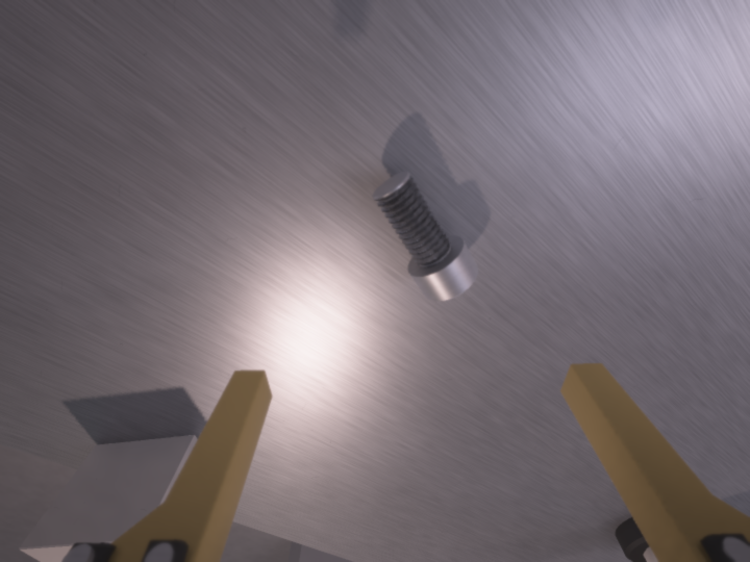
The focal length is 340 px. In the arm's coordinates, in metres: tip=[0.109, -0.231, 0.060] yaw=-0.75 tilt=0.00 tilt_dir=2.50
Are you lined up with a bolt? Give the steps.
Bolt: at (426, 240)
Spot straight below the gripper: (399, 247)
Gap right in the picture ~ 0.012 m
Gap up in the picture ~ 0.015 m
Picture right, in the arm's axes = (cos(yaw), sin(yaw)) = (cos(-0.75), sin(-0.75)) = (0.732, -0.682)
Picture up, in the arm's axes = (-sin(yaw), cos(yaw)) = (0.682, 0.732)
Move = gap right * picture right + gap up * picture up = 0.012 * (0.732, -0.682) + 0.015 * (0.682, 0.732) = (0.019, 0.003) m
Goal = tip + move = (0.109, -0.231) + (0.019, 0.003) = (0.128, -0.228) m
Distance to move = sqrt(0.019**2 + 0.003**2) = 0.019 m
Lined up (within 0.02 m)? 0.019 < 0.02, so yes
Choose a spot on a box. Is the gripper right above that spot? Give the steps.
Box: at (108, 494)
Spot straight below the gripper: (399, 247)
Gap right in the picture ~ -0.209 m
Gap up in the picture ~ -0.169 m
Picture right, in the arm's axes = (cos(yaw), sin(yaw)) = (cos(-0.75), sin(-0.75)) = (0.732, -0.682)
Picture up, in the arm's axes = (-sin(yaw), cos(yaw)) = (0.682, 0.732)
Move = gap right * picture right + gap up * picture up = -0.209 * (0.732, -0.682) + (-0.169) * (0.682, 0.732) = (-0.268, 0.019) m
Goal = tip + move = (0.109, -0.231) + (-0.268, 0.019) = (-0.159, -0.212) m
Distance to move = sqrt((-0.268)**2 + 0.019**2) = 0.269 m
Lined up (within 0.02 m)? 0.269 >= 0.02, so no
